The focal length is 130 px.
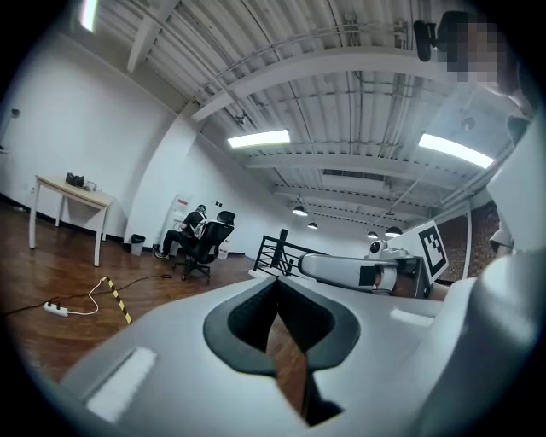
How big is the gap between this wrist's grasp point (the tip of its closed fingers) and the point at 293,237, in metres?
6.480

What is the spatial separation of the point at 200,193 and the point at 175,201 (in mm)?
630

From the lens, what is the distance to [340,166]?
232.7 cm

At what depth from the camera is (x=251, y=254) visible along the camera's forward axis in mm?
4826

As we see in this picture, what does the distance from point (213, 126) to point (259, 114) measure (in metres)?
1.253

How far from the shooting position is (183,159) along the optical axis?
2.058 meters

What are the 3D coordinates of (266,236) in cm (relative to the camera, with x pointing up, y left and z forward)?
(-53.4, 18.2, 301.2)

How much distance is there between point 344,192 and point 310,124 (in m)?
2.753

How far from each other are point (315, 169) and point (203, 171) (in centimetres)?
279.7

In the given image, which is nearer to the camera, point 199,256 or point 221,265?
point 199,256

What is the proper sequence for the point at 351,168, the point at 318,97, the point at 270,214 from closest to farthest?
1. the point at 318,97
2. the point at 351,168
3. the point at 270,214

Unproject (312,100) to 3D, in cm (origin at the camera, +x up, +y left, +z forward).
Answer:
(165.7, -55.6, 146.2)

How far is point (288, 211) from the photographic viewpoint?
5.982 m

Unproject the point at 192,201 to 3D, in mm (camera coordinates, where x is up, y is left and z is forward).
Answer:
(277, 1814, 2566)

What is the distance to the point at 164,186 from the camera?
74.06 inches

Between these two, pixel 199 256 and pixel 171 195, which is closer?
pixel 199 256

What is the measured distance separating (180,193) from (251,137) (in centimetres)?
180.6

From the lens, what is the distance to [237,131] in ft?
8.582

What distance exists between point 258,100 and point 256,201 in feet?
10.166

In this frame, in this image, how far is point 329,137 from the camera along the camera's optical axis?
207.3 centimetres

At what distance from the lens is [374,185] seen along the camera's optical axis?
2437 millimetres

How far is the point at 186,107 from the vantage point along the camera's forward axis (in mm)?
1741

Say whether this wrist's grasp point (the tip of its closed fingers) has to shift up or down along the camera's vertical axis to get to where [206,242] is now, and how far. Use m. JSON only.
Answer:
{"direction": "down", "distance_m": 0.340}

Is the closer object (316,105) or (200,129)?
(316,105)

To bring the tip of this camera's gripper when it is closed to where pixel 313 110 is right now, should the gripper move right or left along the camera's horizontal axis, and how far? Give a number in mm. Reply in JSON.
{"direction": "right", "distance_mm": 600}

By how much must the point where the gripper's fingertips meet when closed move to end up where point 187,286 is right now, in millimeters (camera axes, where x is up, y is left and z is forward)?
(-935, 1200, 1321)

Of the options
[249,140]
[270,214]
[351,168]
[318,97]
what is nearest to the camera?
[318,97]
